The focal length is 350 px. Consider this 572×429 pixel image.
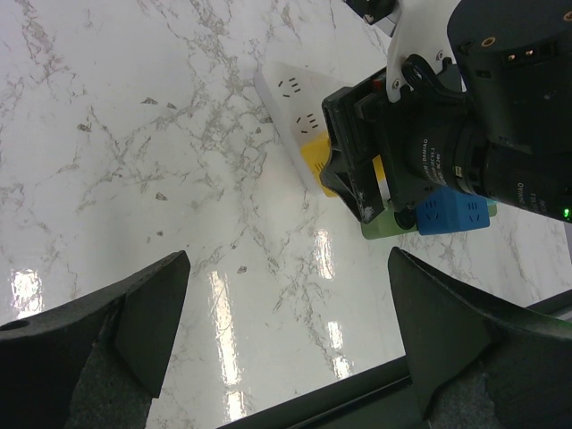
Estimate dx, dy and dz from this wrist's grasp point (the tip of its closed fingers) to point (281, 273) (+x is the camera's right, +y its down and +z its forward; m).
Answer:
(-0.009, 0.042, 0.222)

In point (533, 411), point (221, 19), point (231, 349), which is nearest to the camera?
point (533, 411)

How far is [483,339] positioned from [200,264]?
28.6 cm

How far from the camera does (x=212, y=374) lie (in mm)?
323

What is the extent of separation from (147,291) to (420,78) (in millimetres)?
186

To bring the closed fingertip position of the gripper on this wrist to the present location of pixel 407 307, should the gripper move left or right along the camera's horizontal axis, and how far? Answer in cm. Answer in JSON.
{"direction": "right", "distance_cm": 4.3}

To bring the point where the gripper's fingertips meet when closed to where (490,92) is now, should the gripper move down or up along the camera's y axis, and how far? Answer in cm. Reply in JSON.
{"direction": "up", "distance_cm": 6.5}

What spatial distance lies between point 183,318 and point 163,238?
2.97 inches

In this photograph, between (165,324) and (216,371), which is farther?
(216,371)

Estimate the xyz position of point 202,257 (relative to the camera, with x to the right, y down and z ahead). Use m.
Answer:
(-0.084, 0.040, 0.333)

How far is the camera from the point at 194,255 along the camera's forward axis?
0.329m

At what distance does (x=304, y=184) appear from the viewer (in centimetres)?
40.0

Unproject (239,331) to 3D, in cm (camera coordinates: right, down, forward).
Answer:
(-5.1, 11.2, 34.0)

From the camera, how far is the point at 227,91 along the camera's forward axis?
369 millimetres

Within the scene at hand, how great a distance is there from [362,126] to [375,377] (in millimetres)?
321

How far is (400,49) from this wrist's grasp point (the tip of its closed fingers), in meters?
0.133

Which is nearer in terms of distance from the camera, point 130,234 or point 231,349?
point 130,234

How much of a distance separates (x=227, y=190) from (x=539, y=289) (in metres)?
0.589

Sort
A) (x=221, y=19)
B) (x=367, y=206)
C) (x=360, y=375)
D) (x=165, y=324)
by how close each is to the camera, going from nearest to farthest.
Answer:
(x=165, y=324), (x=367, y=206), (x=221, y=19), (x=360, y=375)

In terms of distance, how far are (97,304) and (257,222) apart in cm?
27.8

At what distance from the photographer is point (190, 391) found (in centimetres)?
31.1

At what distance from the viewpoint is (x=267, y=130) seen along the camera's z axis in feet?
1.268

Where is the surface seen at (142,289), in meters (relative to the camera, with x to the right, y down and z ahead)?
(-0.044, 0.022, 0.103)

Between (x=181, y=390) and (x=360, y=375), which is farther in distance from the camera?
(x=360, y=375)

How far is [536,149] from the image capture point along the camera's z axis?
0.142m

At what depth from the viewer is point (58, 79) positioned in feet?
0.962

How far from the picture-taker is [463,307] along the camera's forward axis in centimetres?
8.5
